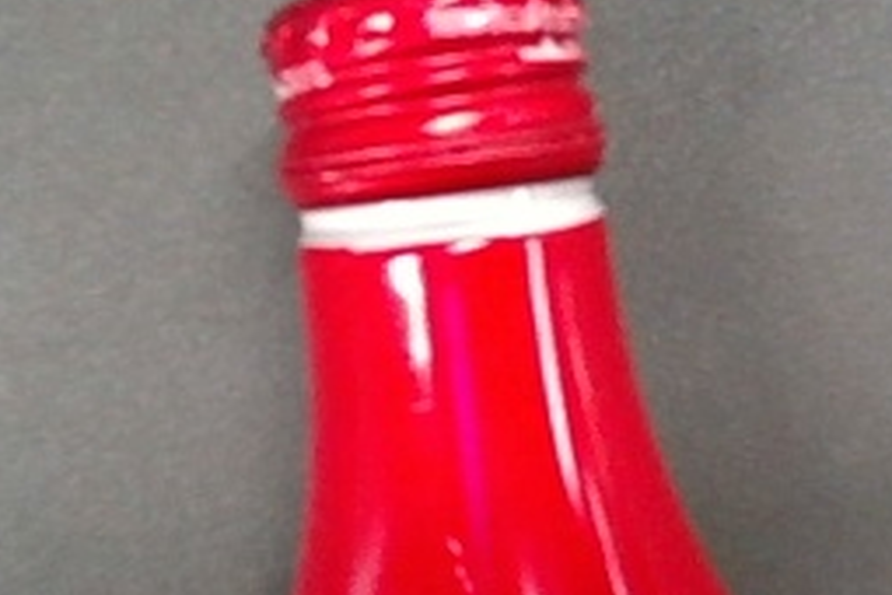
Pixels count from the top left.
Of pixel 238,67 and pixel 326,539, pixel 326,539 is higher.
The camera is 14.1 centimeters above the table.
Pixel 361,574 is 2.5 centimeters above the table.
